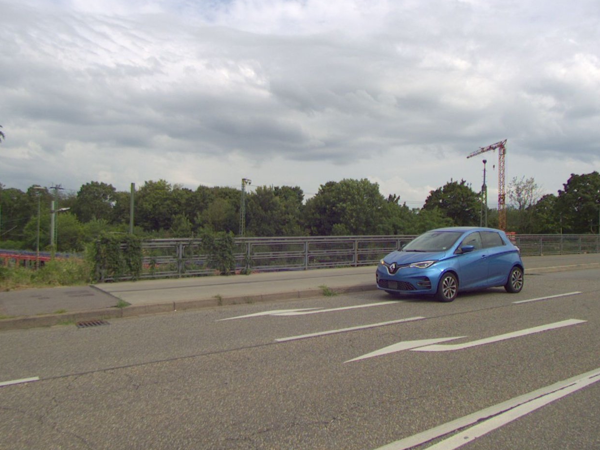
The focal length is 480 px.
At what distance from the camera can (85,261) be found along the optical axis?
1413cm

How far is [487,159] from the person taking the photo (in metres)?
40.3

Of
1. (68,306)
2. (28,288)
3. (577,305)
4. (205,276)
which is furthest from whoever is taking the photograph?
(205,276)

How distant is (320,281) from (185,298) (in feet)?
13.0

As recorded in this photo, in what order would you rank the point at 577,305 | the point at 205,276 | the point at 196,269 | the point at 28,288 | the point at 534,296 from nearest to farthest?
the point at 577,305 → the point at 28,288 → the point at 534,296 → the point at 205,276 → the point at 196,269

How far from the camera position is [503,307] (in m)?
9.28

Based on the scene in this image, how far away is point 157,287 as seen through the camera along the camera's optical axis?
1077 cm

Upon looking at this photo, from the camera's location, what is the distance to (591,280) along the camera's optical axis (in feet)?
45.9

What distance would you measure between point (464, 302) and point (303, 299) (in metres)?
3.26

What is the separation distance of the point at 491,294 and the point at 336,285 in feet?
11.3

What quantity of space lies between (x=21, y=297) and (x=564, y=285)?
12.8 m

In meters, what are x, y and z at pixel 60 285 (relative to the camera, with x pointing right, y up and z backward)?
(-5.56, -1.36, -10.82)

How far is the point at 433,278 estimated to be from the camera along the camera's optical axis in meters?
10.1

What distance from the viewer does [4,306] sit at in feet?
27.0

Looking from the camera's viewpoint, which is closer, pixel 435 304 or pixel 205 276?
pixel 435 304

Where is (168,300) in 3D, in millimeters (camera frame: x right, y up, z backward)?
(-2531, -1393, -9084)

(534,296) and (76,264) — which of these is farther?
(76,264)

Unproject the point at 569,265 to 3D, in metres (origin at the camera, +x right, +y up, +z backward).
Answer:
(9.89, -1.42, -18.66)

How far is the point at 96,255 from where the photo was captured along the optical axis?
38.3 feet

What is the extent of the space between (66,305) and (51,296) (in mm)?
1433

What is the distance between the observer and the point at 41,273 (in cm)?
1214

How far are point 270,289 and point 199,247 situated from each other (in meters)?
3.31

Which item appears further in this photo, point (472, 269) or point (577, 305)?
point (472, 269)
